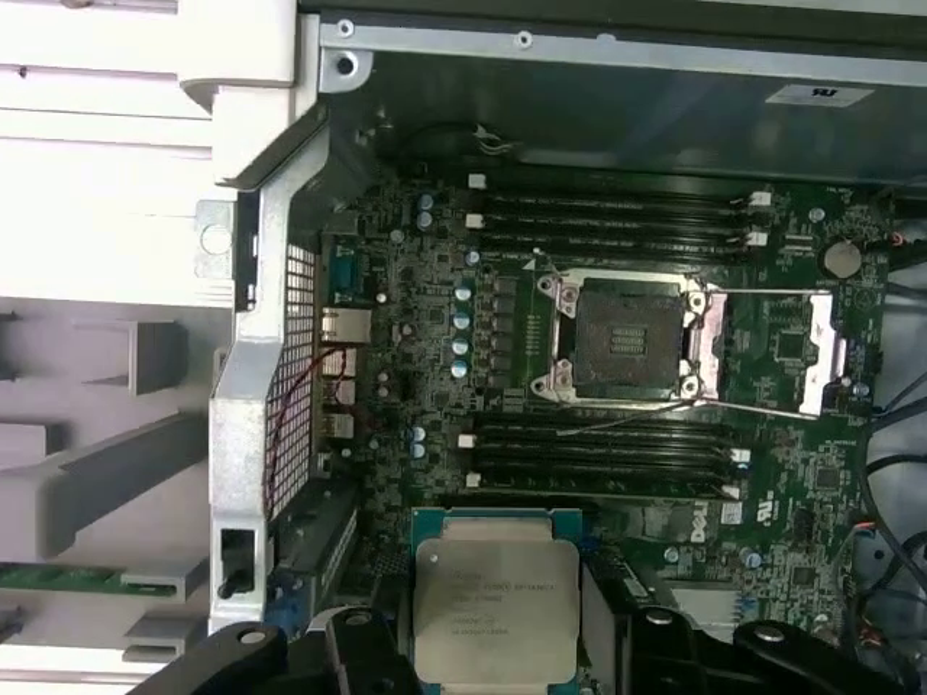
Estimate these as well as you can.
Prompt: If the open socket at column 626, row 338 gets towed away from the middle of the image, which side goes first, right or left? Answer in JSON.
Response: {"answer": "right"}

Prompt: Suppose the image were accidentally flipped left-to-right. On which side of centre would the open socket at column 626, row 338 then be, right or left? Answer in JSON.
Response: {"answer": "left"}

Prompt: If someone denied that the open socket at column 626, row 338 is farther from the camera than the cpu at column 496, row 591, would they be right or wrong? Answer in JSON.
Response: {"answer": "wrong"}

